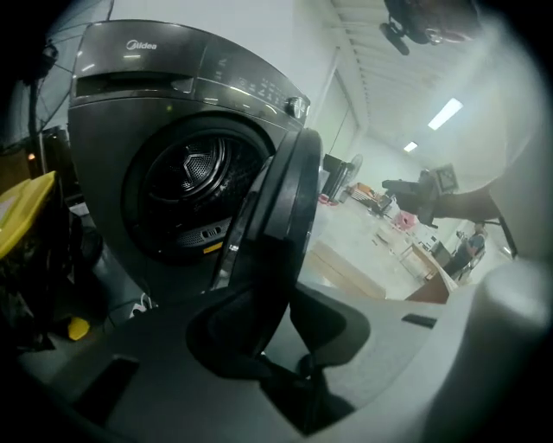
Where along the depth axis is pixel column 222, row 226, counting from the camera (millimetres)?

About 494 mm.

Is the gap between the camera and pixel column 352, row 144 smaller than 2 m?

No

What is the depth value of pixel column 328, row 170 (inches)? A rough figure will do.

Looks like 92 in.

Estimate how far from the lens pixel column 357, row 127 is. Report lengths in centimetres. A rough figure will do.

Pixel column 357, row 127 sits about 364 cm away.

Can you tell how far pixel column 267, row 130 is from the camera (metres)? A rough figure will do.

Roughly 0.30 m.

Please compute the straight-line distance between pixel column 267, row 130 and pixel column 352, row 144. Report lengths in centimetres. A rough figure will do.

The distance is about 549 cm.

